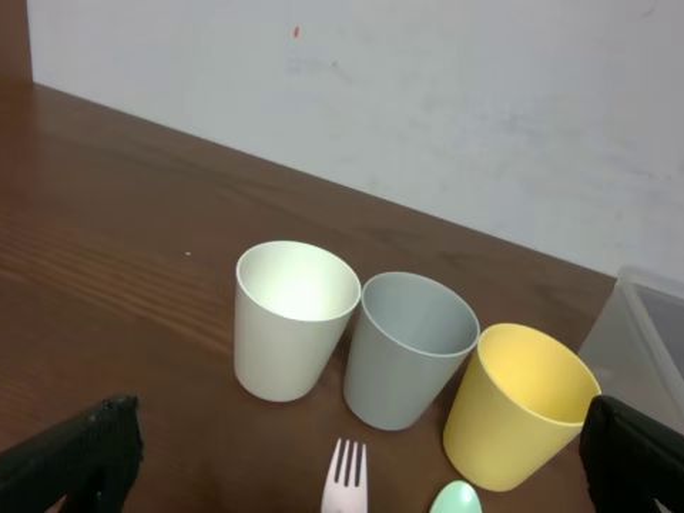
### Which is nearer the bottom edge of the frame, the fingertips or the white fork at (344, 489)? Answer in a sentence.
The white fork at (344, 489) is nearer the bottom of the frame than the fingertips.

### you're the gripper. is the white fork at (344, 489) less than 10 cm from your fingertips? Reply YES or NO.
NO

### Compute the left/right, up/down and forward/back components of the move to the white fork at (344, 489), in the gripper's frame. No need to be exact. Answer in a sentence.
The TCP reaches the white fork at (344, 489) after a tool-frame translation of 0.01 m to the left, 0.16 m down and 0.11 m forward.

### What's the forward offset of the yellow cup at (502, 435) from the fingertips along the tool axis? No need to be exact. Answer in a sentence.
The remaining forward travel before the fingers are even with the yellow cup at (502, 435) is 0.11 m.

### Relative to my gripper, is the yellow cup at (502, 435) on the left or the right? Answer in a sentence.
With the gripper as reference, the yellow cup at (502, 435) sits to the right.

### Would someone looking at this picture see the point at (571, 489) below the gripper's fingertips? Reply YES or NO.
YES.

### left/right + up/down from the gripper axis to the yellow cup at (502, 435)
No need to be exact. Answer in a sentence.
The alignment correction needed for the yellow cup at (502, 435) in the gripper's frame is 0.08 m to the right and 0.13 m down.

